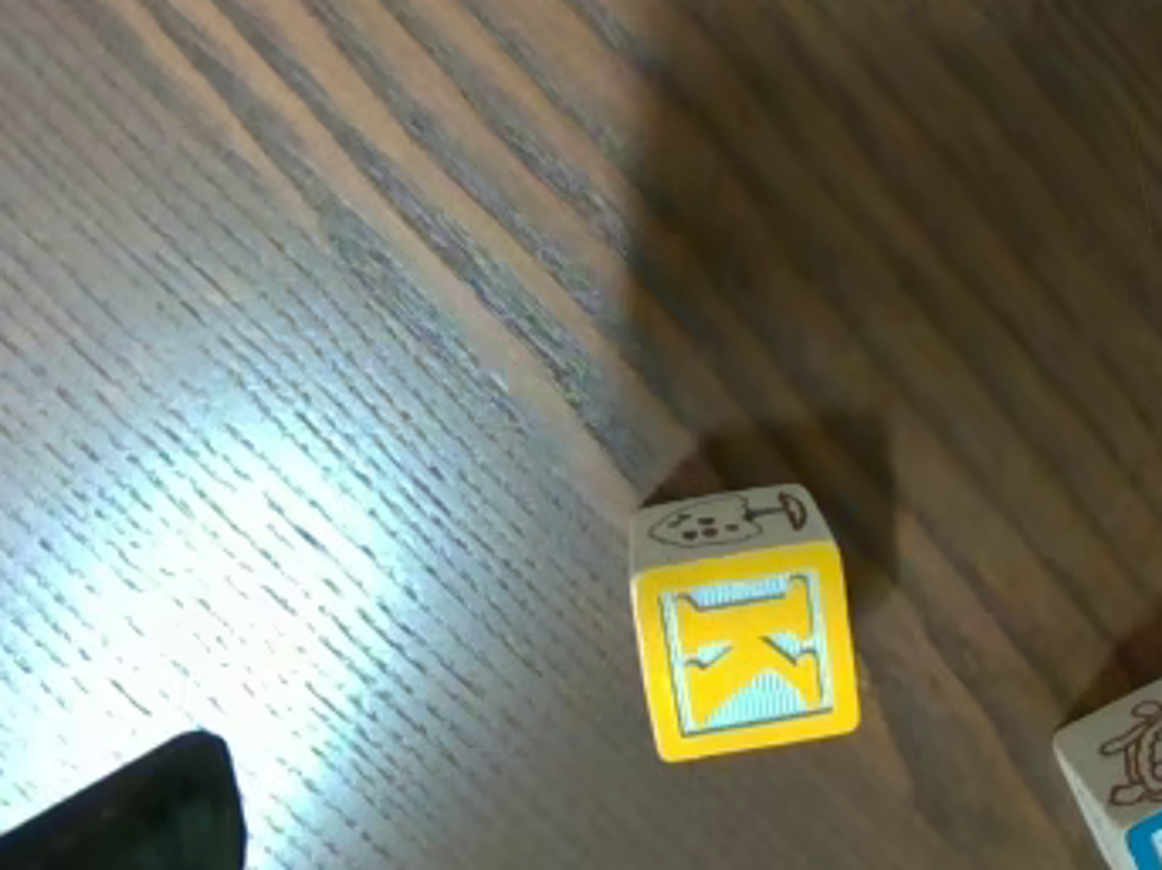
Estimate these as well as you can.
**In OpenGL-style texture coordinates with v = 0 at the bottom of the image, which has the greater v, the wooden cube at (740, 594) or the white cube at (1129, 749)?**
the wooden cube

**If the photo were rotated a quarter turn clockwise, would the white cube at (1129, 749) end up nearer the top or bottom?**
bottom

**Nudging the white cube at (1129, 749) so it sits further from the image's vertical centre line means moving it which way, right or left?**
right

